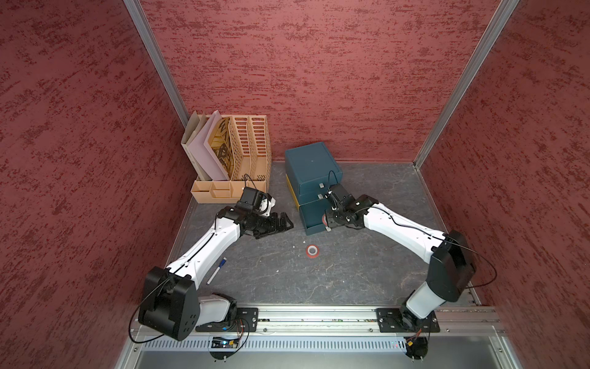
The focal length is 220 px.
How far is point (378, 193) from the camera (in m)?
1.112
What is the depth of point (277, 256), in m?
0.899
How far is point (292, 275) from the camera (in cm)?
85.3
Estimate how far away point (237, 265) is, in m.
0.874
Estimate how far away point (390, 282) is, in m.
0.842
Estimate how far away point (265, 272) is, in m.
0.862
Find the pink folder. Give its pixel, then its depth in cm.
(210, 170), 100.7 cm
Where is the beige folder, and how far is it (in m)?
(201, 175), 1.010 m
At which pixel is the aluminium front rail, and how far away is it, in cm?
(275, 320), 76.5 cm
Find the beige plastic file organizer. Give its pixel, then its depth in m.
(247, 165), 1.195 m
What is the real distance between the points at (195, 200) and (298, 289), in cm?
61.5
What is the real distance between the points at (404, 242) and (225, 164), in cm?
81.7
